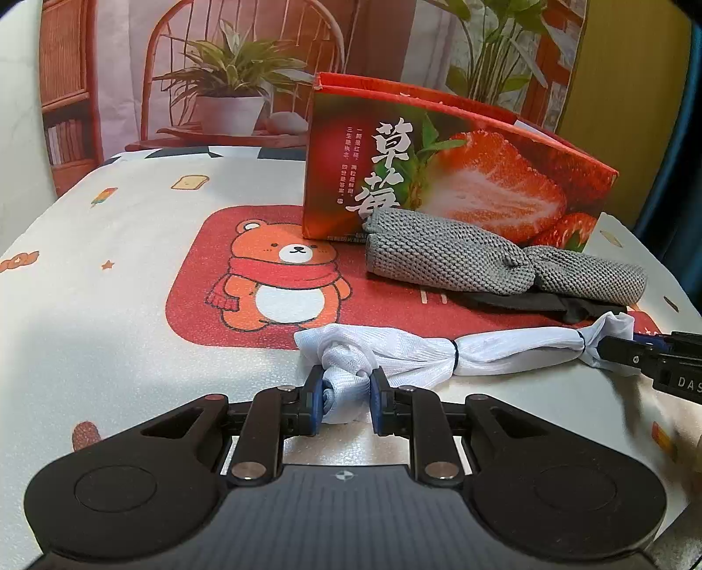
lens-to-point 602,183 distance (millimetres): 234
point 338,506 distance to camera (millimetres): 50
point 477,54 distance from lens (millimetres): 480
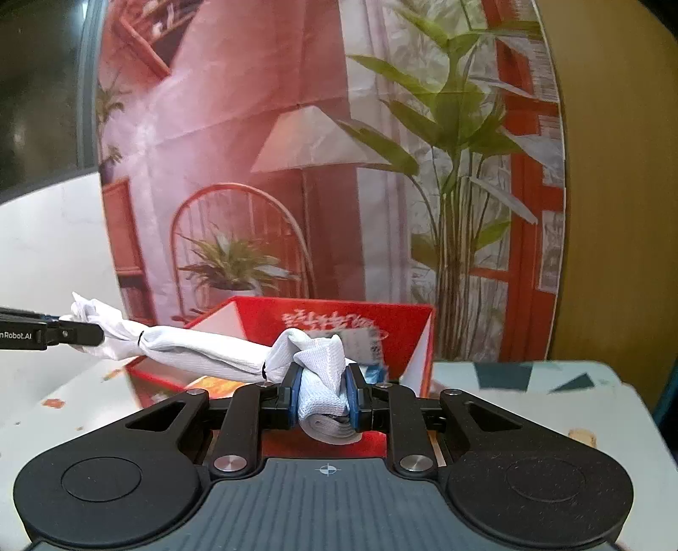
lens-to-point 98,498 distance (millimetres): 37
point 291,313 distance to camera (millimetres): 450
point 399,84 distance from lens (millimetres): 455
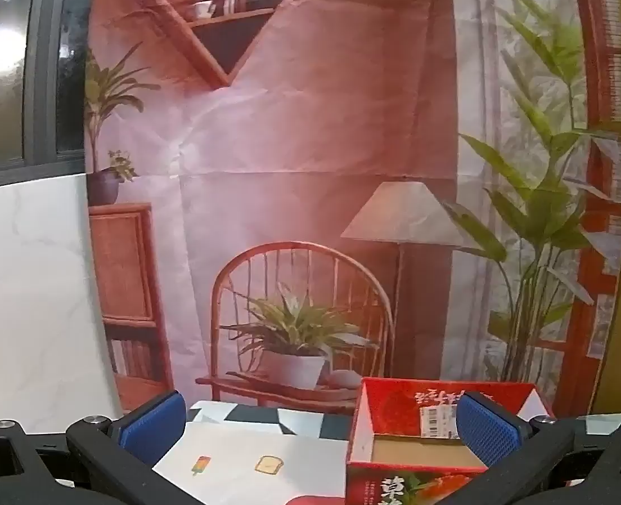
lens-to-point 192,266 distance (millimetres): 916
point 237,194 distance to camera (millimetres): 860
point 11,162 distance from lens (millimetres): 1025
